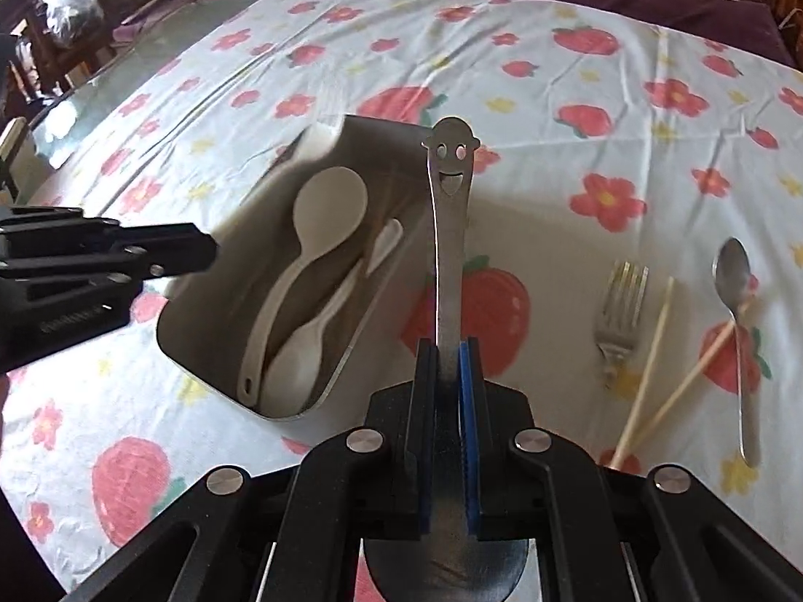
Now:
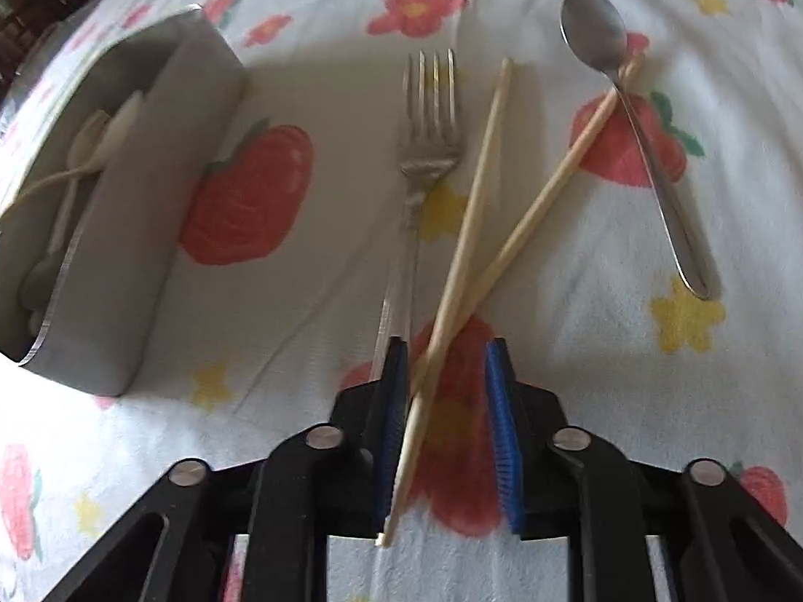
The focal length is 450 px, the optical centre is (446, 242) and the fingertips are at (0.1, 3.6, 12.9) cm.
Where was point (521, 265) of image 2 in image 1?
[662, 428]
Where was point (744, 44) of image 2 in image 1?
out of view
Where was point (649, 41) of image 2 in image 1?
[758, 284]
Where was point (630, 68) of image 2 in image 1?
[745, 308]
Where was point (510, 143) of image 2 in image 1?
[667, 345]
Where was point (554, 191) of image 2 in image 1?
[687, 387]
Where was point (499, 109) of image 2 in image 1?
[665, 320]
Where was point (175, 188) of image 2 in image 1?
[411, 296]
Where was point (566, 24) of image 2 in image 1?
[718, 268]
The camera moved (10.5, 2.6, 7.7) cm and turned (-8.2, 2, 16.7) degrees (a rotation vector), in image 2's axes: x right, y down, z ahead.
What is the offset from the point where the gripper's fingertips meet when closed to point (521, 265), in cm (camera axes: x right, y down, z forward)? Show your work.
Same point in image 1: (662, 428)
Lens distortion: too large to triangulate
Depth ≈ 14.7 cm
Right of the camera = (x - centre x) × depth / focal length = (521 - 446) × 14.7 / 450 = 2.5 cm
Down from the camera = (y - centre y) × depth / focal length = (265 - 242) × 14.7 / 450 = 0.8 cm
Offset = (right, down, depth) - fingertips = (2.5, 0.8, 14.7) - (0.1, 3.6, 12.9) = (2.4, -2.8, 1.8) cm
If I closed now, would that point be between the fingertips? no
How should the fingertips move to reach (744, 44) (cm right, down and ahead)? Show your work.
Same point in image 1: out of view, so can't triangulate
Depth ≈ 17.3 cm
Right of the camera ≈ 15.0 cm
Down from the camera ≈ -10.0 cm
Offset = (right, down, depth) - fingertips = (15.0, -10.0, 17.3) - (0.1, 3.6, 12.9) = (14.9, -13.6, 4.4) cm
If I closed now, would that point be between the fingertips? no
